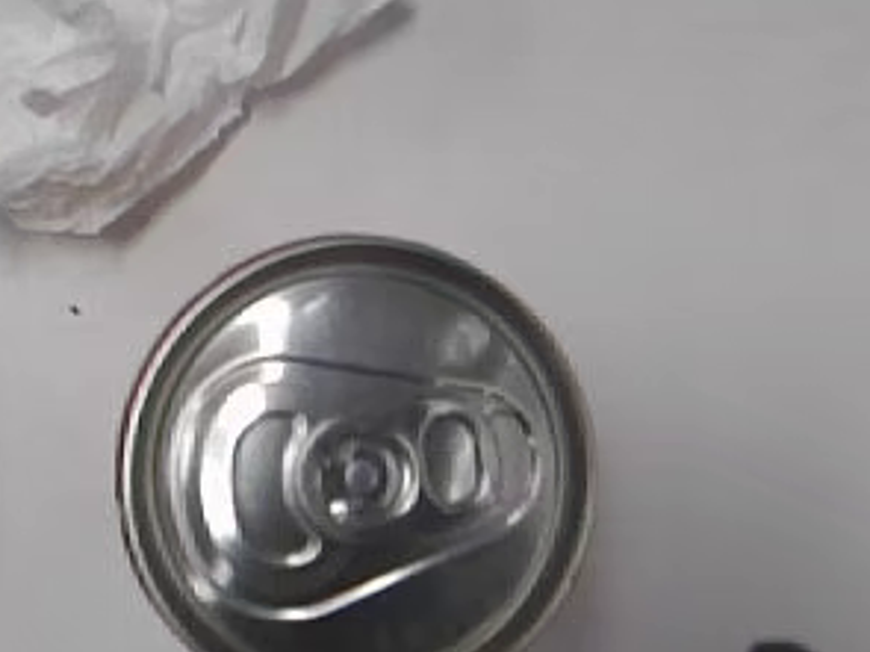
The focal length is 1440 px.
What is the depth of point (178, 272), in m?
0.301
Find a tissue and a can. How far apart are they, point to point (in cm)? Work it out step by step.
Tissue: pixel (84, 107), depth ≈ 26.5 cm
Can: pixel (358, 432), depth ≈ 16.1 cm
Offset in the image plane ≈ 7.8 cm
Depth offset = 26.5 - 16.1 = 10.4 cm
Total distance = sqrt(offset in the image plane^2 + depth offset^2) = sqrt(7.8^2 + 10.4^2) = 13.0 cm
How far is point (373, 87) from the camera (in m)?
0.302
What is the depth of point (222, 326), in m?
0.161
